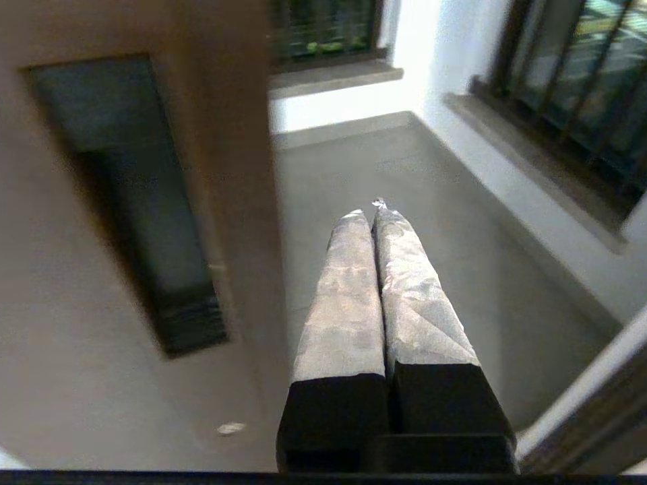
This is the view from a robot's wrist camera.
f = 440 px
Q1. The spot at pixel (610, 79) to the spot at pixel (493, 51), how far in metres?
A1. Looks like 0.44m.

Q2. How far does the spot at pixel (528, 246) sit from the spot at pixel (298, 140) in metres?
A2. Roughly 1.01m in a straight line.

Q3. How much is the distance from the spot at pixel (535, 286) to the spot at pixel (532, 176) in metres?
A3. Somewhere around 0.36m.

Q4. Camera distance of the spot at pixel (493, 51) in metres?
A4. I'd estimate 1.54m.

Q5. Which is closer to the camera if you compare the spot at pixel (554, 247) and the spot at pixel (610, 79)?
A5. The spot at pixel (610, 79) is nearer.

